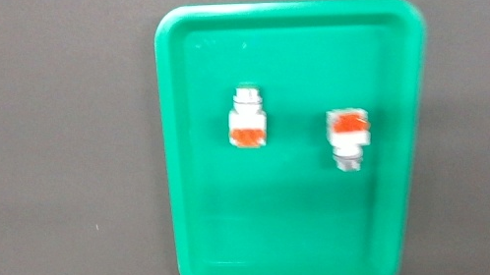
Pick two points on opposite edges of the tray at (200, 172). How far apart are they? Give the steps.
Actual span ~ 26.9 cm
Edges: (164, 148), (413, 144)
Span in pixels = sqrt((413 - 164)**2 + (148 - 144)**2) = 249 px
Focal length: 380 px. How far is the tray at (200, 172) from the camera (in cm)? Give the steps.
Depth = focal length * actual span / span in pixels = 380 * 26.9 / 249 = 41.1 cm
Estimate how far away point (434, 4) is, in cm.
38.7
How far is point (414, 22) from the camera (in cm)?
36.7
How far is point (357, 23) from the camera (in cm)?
38.7
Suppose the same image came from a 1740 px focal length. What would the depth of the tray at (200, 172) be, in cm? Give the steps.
Depth = focal length * actual span / span in pixels = 1740 * 26.9 / 249 = 188.0 cm
